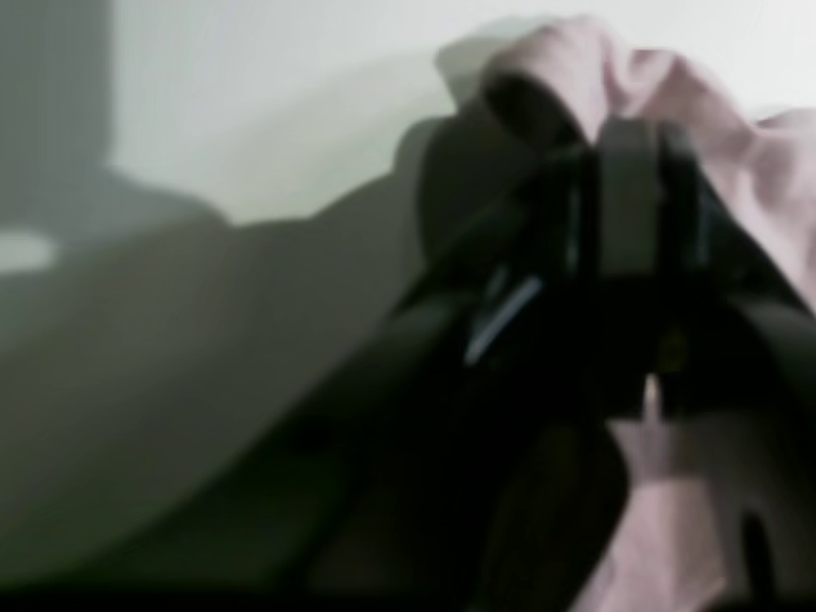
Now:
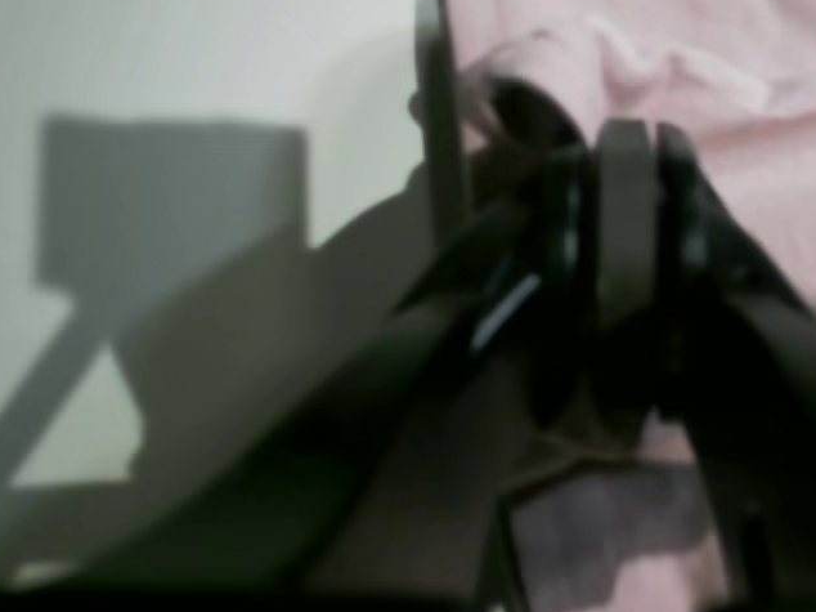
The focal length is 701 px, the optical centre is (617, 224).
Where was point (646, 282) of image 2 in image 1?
moved
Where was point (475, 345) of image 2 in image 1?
on the gripper
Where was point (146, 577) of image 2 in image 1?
on the gripper
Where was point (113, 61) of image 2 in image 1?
out of view
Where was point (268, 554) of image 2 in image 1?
on the gripper
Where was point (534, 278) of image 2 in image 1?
on the gripper
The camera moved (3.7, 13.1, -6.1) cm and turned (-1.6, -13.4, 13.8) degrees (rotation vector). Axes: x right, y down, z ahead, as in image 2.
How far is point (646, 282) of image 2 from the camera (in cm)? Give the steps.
In image 1: it moved, so can't triangulate
Depth by eye ≈ 9.6 cm
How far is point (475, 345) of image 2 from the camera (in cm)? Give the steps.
In image 1: it moves with the camera, so can't triangulate
Depth by eye ≈ 7.9 cm
